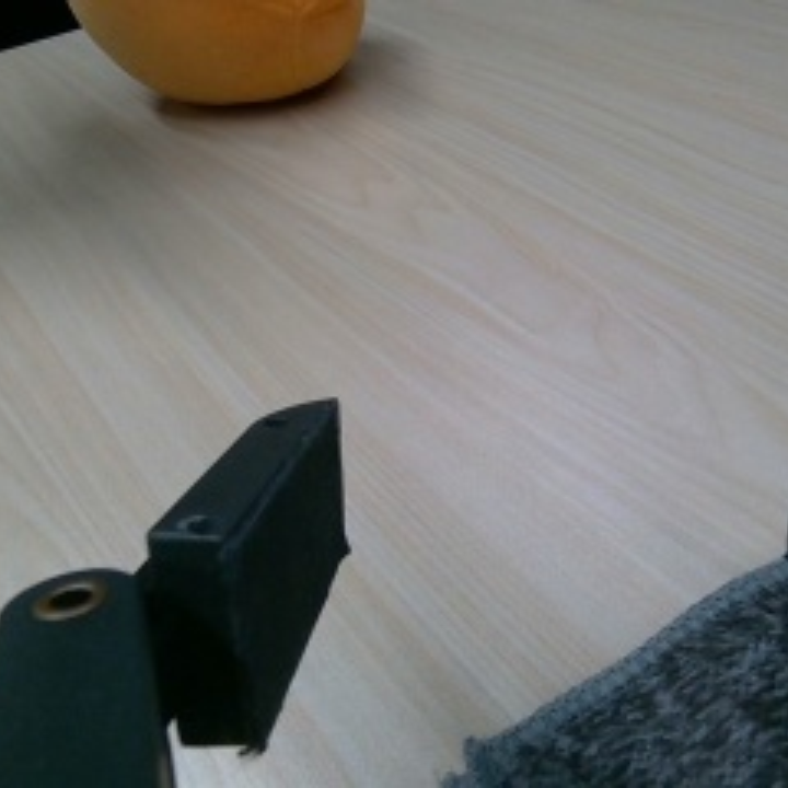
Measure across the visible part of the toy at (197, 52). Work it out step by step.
Actual size ≈ 12.2 cm
Endpoints: (106, 52), (352, 52)
Apparent size = 352 − 106 = 246 px
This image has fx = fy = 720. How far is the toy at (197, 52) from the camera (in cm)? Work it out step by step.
Distance = focal length × actual size ÷ apparent size = 720 × 12.2 ÷ 246 = 35.7 cm
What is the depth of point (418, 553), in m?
0.183
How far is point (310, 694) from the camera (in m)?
0.159
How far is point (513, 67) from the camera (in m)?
0.403
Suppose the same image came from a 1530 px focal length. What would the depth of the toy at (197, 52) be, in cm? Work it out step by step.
Distance = focal length × actual size ÷ apparent size = 1530 × 12.2 ÷ 246 = 75.9 cm
